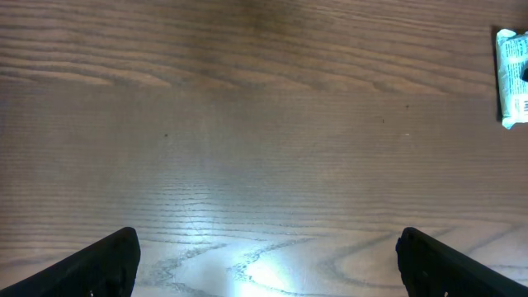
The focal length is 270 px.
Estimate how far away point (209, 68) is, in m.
0.303
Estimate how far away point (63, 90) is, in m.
0.282
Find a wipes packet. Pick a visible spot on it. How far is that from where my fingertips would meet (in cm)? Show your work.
Where the fingertips would meet: pixel (263, 244), depth: about 9.5 cm
Wipes packet: pixel (512, 42), depth: about 34.8 cm
Ahead = object depth - fingertip depth = 34.8 - 9.5 = 25.3 cm
Right of the fingertips: about 32.4 cm
Down from the fingertips: about -17.3 cm
Straight-line distance = sqrt(ahead^2 + right^2 + down^2) = sqrt(25.3^2 + 32.4^2 + (-17.3)^2) = 44.6 cm
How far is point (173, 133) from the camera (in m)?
0.301
